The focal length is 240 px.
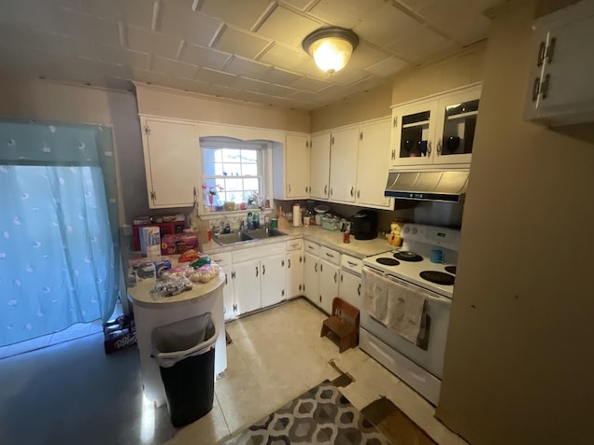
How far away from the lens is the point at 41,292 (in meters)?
2.27

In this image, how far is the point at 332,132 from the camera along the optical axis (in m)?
3.00

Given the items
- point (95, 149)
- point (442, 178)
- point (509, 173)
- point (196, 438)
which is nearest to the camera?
point (509, 173)

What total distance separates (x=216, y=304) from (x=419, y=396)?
5.68 ft

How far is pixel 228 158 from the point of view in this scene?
3207 mm

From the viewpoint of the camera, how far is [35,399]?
71.2 inches

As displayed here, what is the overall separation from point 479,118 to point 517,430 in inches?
68.7

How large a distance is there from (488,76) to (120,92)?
311cm

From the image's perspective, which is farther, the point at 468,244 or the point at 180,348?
the point at 180,348

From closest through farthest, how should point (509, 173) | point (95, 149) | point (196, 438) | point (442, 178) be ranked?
point (509, 173) → point (196, 438) → point (442, 178) → point (95, 149)

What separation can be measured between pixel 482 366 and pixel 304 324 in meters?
1.70

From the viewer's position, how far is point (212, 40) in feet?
5.14

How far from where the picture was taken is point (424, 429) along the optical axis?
161 centimetres

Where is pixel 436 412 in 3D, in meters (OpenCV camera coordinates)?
(0.99, 1.35, 1.69)

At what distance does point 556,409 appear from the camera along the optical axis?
1.17 metres

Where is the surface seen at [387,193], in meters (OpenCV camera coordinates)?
(0.84, -0.27, 2.21)

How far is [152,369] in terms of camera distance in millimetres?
1675

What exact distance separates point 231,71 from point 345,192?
67.5 inches

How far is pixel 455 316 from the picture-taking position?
1.53 meters

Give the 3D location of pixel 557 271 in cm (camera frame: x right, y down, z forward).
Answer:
(123, 23, 112)

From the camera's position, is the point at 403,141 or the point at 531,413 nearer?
the point at 531,413

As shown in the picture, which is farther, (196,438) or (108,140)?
(108,140)

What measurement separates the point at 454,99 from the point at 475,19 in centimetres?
52
